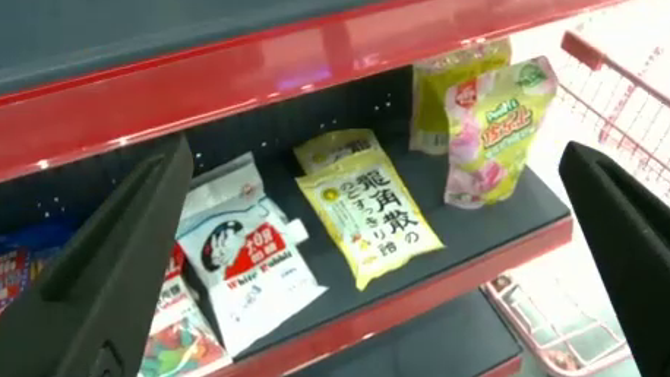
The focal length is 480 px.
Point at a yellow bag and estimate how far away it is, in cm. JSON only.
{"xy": [359, 196], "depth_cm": 67.5}
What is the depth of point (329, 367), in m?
0.933
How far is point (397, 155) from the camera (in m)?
0.763
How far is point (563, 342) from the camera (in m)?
0.993
